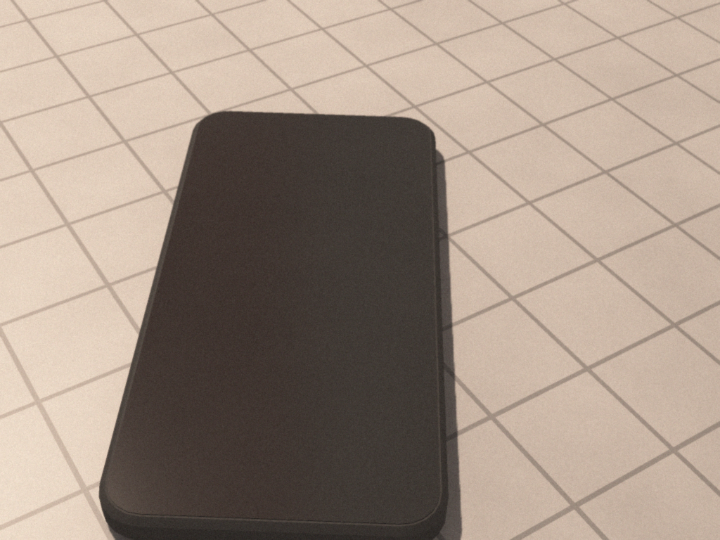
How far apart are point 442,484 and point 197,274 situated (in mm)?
88

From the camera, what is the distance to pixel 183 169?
31.0cm

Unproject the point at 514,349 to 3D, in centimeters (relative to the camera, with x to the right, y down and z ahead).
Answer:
(3.9, 2.0, 26.9)

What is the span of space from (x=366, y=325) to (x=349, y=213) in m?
0.044

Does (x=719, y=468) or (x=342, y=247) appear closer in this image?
(x=719, y=468)

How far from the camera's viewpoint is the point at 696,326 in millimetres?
276

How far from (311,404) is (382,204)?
76mm

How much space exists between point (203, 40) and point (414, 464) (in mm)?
205

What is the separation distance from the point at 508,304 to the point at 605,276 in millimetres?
30

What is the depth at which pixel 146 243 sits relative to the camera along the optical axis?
0.973ft

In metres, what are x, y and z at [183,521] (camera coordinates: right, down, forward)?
(-0.036, 0.052, 0.219)

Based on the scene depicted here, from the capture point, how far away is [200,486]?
225 mm

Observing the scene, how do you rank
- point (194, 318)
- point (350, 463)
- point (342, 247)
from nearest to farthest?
point (350, 463) < point (194, 318) < point (342, 247)

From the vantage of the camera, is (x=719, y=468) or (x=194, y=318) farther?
(x=194, y=318)

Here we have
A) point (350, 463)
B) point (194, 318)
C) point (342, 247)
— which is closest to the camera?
point (350, 463)

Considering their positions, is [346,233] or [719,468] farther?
[346,233]

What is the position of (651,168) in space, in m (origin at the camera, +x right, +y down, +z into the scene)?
(0.089, -0.031, 0.328)

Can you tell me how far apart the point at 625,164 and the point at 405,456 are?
0.141 metres

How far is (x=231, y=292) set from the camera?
0.270m

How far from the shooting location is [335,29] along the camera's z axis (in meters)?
0.388

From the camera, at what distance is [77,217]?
0.999 ft

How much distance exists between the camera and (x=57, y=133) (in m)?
0.335

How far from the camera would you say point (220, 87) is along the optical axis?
35.7 centimetres
